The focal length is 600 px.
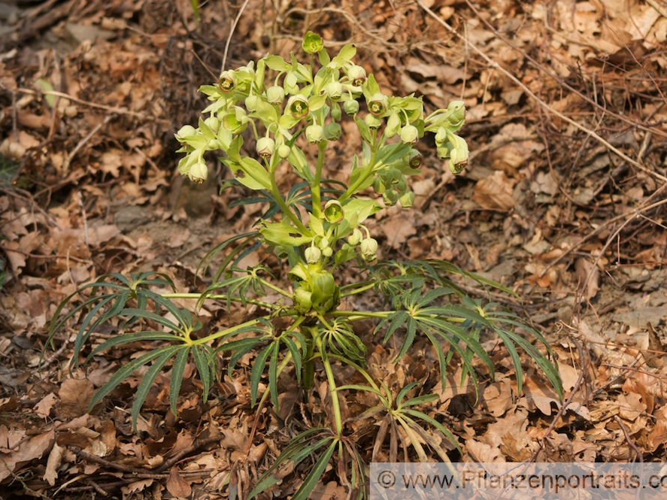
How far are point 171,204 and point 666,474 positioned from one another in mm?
2593

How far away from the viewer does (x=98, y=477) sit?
2.02 m

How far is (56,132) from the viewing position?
3.50 metres

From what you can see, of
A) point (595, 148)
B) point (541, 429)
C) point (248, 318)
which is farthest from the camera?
point (595, 148)

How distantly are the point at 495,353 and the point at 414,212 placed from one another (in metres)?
1.02

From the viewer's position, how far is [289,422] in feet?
7.13

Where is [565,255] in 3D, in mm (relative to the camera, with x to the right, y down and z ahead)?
(1110, 25, 2891)

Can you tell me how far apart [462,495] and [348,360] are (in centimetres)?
57

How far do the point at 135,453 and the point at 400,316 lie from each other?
41.6 inches

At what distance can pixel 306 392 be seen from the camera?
2190 mm

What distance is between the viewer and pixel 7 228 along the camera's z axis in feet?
10.0

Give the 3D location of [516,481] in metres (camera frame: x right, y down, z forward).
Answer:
(0.60, 0.76, 1.97)

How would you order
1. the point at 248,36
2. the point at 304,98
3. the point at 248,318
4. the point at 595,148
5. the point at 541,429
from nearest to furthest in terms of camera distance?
the point at 304,98
the point at 541,429
the point at 248,318
the point at 595,148
the point at 248,36

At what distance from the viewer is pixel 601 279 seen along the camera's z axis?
9.32ft

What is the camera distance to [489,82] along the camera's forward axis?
11.1 ft

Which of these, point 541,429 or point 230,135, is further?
point 541,429

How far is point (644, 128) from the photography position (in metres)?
2.85

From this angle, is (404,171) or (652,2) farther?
(652,2)

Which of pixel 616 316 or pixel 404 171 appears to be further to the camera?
pixel 616 316

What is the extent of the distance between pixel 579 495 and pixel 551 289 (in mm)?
1113

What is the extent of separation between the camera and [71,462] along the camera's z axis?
6.64 ft

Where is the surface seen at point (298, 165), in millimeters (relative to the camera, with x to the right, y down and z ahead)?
(-112, -274, 1941)

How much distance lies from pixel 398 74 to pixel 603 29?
3.78ft
